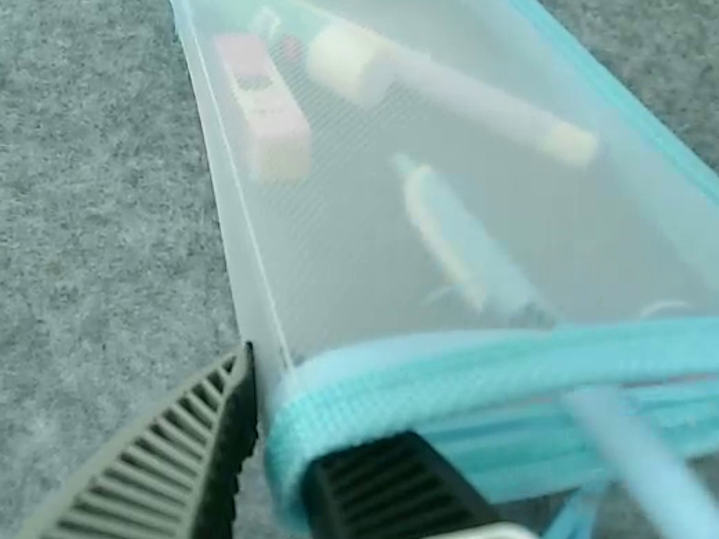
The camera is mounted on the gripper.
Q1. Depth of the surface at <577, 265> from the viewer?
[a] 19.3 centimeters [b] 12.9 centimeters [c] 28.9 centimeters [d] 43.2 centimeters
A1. [a]

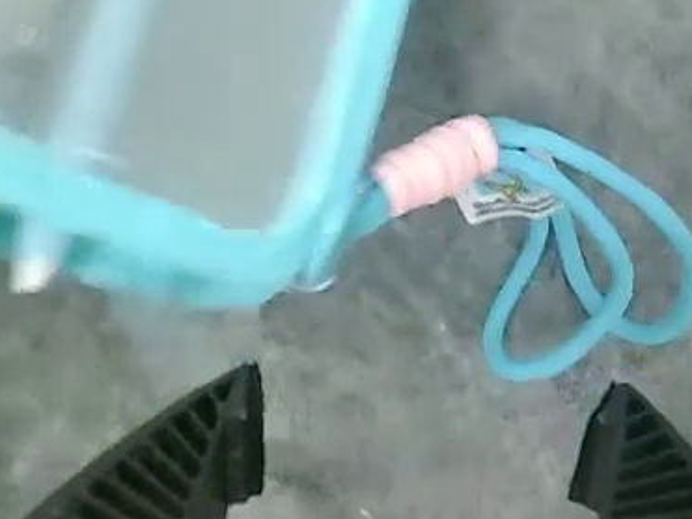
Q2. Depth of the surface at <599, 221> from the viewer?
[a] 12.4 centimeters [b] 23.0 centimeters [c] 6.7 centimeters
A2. [b]

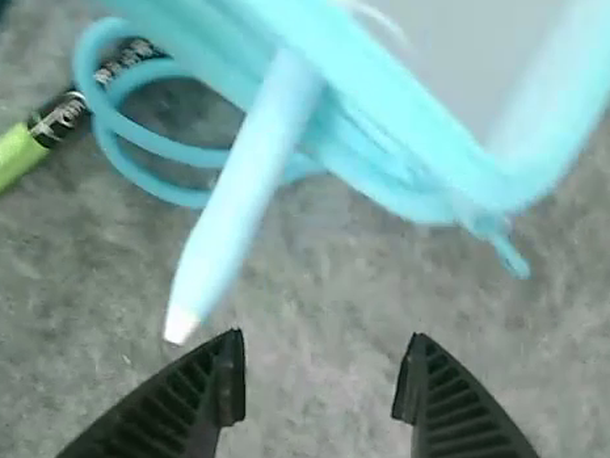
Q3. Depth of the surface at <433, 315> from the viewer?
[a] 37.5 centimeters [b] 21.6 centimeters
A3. [b]

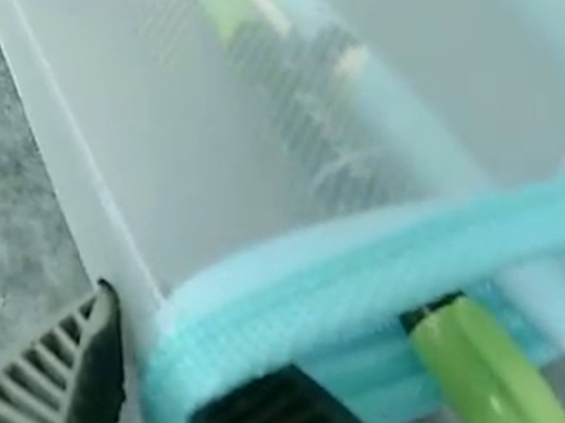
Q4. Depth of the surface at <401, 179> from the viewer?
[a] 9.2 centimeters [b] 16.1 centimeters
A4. [b]

